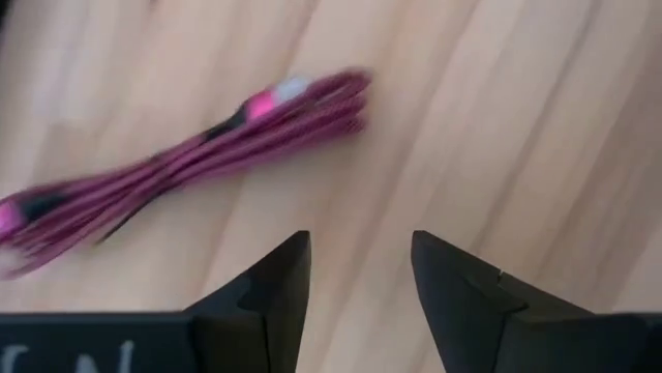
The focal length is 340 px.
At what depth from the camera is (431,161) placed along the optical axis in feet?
0.400

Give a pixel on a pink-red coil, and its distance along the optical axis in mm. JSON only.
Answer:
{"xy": [197, 165], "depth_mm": 121}

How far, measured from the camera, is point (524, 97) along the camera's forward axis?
11.6 centimetres

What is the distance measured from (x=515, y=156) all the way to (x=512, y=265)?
39 millimetres

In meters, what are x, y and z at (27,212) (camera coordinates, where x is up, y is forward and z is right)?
(-0.009, 0.123, -0.113)

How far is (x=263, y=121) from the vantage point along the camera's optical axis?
0.370 feet

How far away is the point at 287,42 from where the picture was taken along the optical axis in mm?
127

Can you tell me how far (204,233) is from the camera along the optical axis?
5.34 inches

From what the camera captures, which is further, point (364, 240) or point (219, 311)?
point (364, 240)

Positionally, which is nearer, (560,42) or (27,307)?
(560,42)

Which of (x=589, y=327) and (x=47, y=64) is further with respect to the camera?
(x=47, y=64)

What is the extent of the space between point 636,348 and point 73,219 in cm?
15.9

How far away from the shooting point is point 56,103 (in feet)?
0.467

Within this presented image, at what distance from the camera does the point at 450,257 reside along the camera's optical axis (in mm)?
84

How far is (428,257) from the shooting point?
0.091 meters

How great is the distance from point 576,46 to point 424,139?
0.194 ft

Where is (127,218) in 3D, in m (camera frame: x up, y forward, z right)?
(-0.011, 0.134, -0.083)

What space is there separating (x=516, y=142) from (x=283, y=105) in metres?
0.082
